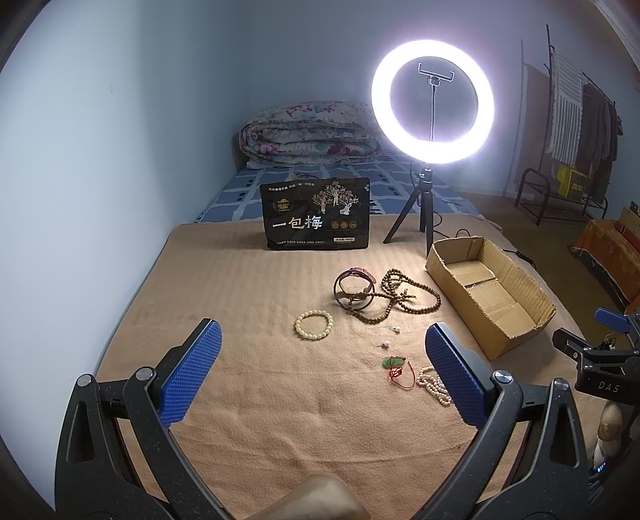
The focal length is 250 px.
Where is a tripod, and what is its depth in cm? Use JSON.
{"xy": [425, 179], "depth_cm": 48.7}
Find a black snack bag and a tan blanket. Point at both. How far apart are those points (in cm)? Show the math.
Black snack bag: at (307, 213), depth ≈ 54.9 cm
Tan blanket: at (283, 409), depth ≈ 27.3 cm
Gap across the image ≈ 29.2 cm
Depth gap = 54.9 - 27.3 = 27.6 cm
Distance = √(gap across the image² + depth gap²) = √(29.2² + 27.6²) = 40.2 cm
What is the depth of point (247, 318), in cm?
40.2
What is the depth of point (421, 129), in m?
0.43
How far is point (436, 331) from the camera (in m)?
0.10
